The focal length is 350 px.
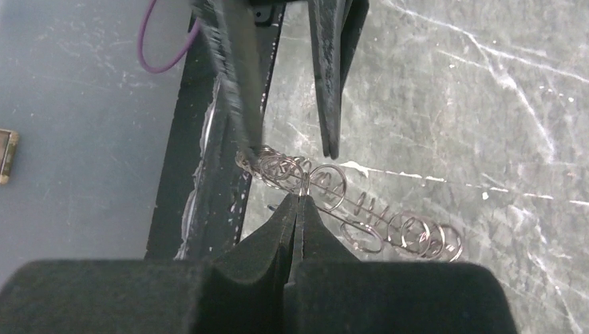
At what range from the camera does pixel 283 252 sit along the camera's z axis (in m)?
0.087

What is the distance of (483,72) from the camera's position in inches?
14.01

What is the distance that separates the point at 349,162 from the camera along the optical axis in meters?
0.386

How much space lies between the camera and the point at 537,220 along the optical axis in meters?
0.328

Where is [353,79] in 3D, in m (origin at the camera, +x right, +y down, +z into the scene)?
(0.069, -0.101, 0.395)

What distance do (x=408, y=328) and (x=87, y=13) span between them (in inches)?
24.57

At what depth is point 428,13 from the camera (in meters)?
0.378

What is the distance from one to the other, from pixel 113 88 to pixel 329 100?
1.515ft

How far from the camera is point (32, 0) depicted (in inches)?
21.60

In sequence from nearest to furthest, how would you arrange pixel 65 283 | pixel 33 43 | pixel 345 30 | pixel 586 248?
pixel 65 283 < pixel 345 30 < pixel 586 248 < pixel 33 43

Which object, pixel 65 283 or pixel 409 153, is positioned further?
pixel 409 153

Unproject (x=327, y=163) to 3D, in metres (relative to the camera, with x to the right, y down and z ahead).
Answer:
(0.038, -0.004, 0.394)

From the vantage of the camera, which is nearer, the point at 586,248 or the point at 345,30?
the point at 345,30

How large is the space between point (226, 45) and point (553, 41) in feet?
1.259

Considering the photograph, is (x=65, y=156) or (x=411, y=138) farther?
(x=65, y=156)

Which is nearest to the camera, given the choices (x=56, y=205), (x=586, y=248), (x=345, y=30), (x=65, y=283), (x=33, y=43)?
(x=65, y=283)

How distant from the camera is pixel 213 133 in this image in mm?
432

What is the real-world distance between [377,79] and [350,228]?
6.69 inches

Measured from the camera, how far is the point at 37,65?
0.530 metres

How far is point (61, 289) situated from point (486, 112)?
39.4 cm

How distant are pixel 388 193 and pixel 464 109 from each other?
0.120 metres

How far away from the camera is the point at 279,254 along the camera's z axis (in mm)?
84

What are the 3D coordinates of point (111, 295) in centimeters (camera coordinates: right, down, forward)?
(-1.7, 1.2, 3.3)
